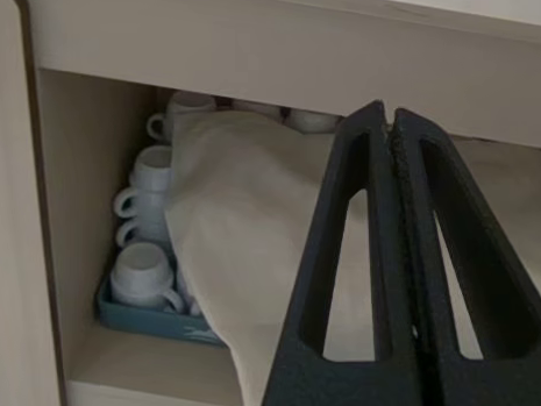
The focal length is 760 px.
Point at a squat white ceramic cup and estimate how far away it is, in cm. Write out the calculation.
Location: (140, 272)
Edges: (147, 307), (154, 244)
Apparent span = √((154 - 147)² + (307 - 244)²) = 63 px
Actual span ≈ 7.4 cm
Distance from the camera = focal length · actual span / apparent span = 760 · 7.4 / 63 = 89.3 cm
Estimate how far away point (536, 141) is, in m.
0.620
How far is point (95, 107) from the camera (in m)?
0.796
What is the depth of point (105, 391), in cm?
84.9
